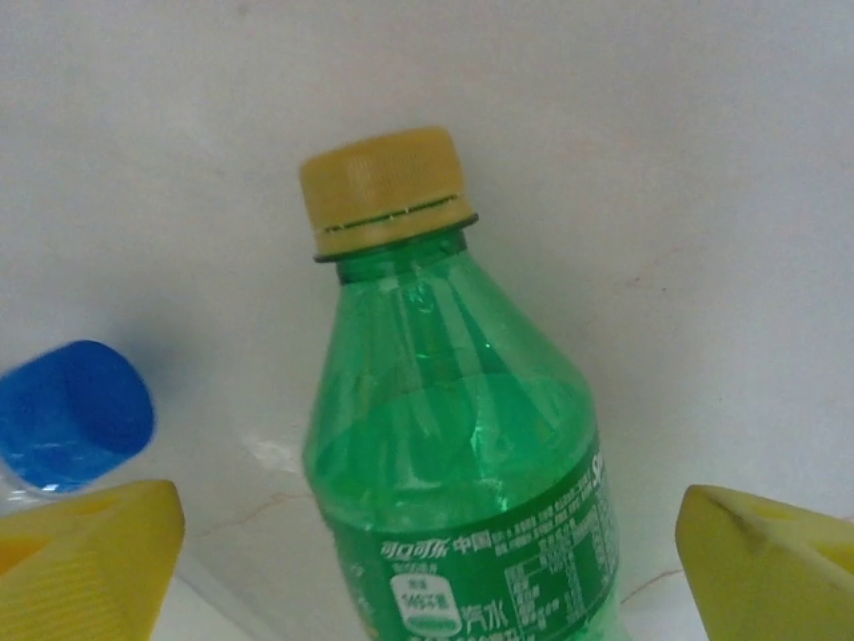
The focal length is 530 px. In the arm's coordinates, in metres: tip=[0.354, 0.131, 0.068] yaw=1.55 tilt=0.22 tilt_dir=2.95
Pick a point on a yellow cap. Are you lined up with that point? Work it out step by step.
Yellow cap: pixel (384, 183)
Spot straight below the gripper: (432, 508)
Gap right in the image ≈ -0.008 m
Gap up in the image ≈ 0.056 m
Image right, in the arm's axes = (cos(yaw), sin(yaw)) = (cos(1.55), sin(1.55)) = (0.021, 1.000)
Image up, in the arm's axes = (-sin(yaw), cos(yaw)) = (-1.000, 0.021)
Move = gap right × image right + gap up × image up = -0.008 × (0.021, 1.000) + 0.056 × (-1.000, 0.021) = (-0.056, -0.007) m
Target = tip + move = (0.354, 0.131) + (-0.056, -0.007) = (0.298, 0.124) m
Length of the move = √((-0.056)² + (-0.007)²) = 0.056 m
Lined up (within 0.02 m)? 0.056 ≥ 0.02, so no
